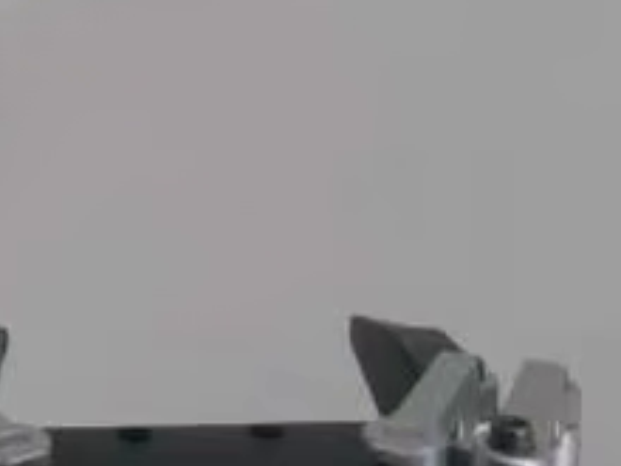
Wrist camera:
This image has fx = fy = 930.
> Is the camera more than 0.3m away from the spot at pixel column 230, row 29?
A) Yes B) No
A
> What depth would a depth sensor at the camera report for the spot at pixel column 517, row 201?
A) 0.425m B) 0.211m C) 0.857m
A
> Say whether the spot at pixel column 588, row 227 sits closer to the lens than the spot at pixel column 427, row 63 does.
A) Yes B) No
A
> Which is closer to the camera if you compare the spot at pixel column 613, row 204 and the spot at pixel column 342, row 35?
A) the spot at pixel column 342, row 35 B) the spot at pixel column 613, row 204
B
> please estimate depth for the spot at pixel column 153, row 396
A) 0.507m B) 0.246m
A
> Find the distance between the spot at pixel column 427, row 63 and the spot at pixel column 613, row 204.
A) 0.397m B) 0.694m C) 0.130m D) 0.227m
C
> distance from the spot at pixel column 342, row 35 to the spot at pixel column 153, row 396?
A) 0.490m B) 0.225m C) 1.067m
B
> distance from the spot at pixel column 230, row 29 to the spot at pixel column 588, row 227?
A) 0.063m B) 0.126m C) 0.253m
C
